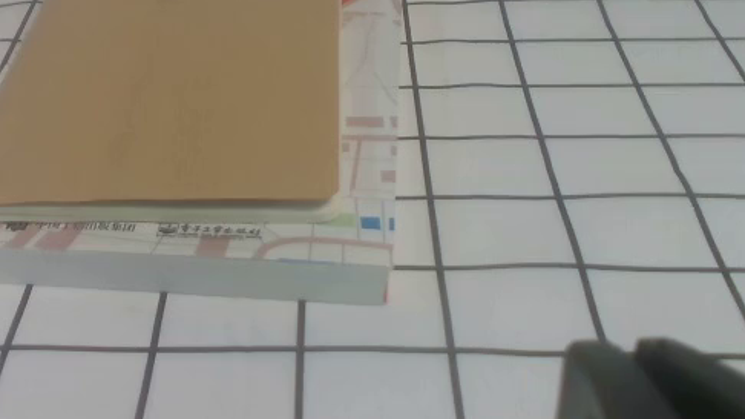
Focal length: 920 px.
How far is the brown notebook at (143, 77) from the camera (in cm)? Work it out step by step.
True size ≈ 14.0 cm
Opposite edges: (5, 77), (338, 77)
Size in pixels = 338 − 5 = 333 px
Distance from the camera = focal length × true size ÷ size in pixels = 920 × 14.0 ÷ 333 = 38.7 cm
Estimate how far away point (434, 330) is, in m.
0.303
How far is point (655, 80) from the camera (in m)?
0.410
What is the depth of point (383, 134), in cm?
35.9
